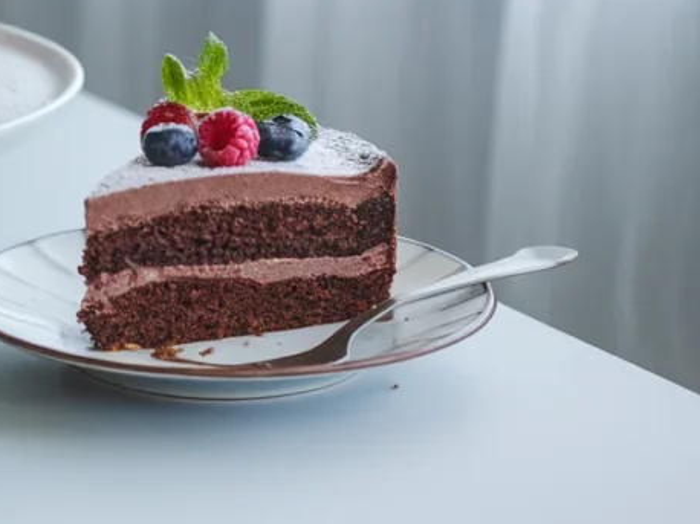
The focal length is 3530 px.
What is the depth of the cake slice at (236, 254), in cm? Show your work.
Opposite edges: (79, 266), (396, 222)
Physical span ≈ 10.5 cm
Span in the image = √((396 − 79)² + (266 − 222)²) = 320 px
Distance from the camera = focal length × physical span / span in the image = 3530 × 10.5 / 320 = 115.8 cm
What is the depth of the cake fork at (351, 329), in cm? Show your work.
Opposite edges: (230, 368), (576, 251)
Physical span ≈ 11.9 cm
Span in the image = √((576 − 230)² + (368 − 251)²) = 365 px
Distance from the camera = focal length × physical span / span in the image = 3530 × 11.9 / 365 = 115.1 cm
